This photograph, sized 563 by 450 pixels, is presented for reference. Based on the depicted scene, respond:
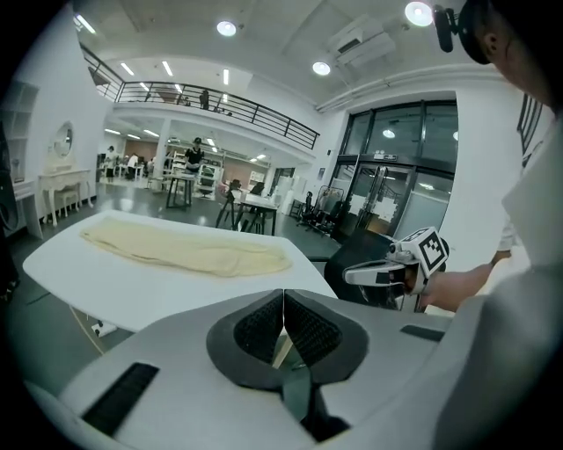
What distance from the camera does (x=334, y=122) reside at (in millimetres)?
4160

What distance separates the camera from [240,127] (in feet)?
12.349

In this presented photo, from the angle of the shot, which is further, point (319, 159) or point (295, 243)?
point (319, 159)

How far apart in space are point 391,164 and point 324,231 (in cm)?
277.5

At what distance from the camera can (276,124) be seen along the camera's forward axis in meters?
4.297

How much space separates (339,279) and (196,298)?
91.0 centimetres

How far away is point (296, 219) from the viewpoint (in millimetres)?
5334

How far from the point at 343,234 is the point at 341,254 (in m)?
3.186

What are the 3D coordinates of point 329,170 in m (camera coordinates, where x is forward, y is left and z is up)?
(4.392, -1.653, 1.934)

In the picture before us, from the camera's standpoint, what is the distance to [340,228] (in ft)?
12.918

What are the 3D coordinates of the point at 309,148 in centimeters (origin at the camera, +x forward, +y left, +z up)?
(489.2, -106.3, 304.5)

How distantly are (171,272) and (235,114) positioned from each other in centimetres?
541.4

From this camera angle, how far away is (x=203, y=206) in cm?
338.8

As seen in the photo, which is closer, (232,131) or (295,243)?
(295,243)

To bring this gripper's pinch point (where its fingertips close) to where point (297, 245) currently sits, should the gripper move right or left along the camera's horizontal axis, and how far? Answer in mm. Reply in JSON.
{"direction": "right", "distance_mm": 322}

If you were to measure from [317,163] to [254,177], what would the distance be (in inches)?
139.69

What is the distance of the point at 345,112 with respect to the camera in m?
3.698

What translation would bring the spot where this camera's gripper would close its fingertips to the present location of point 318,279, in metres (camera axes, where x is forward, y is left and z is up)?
(0.448, -0.149, -0.190)

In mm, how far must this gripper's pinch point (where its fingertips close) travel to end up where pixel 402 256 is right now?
219

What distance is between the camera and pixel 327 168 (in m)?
4.354

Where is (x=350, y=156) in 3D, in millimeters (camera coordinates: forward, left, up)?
(3797, -2204, 2206)

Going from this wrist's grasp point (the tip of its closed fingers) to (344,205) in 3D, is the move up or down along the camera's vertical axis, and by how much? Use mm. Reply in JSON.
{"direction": "up", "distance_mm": 647}

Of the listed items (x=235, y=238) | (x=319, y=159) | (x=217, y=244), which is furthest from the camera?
(x=319, y=159)

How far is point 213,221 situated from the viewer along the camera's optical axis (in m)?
2.653

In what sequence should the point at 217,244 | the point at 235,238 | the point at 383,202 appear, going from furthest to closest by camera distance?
the point at 383,202
the point at 235,238
the point at 217,244

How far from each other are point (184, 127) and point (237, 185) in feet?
10.443

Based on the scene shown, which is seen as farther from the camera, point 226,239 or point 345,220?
point 345,220
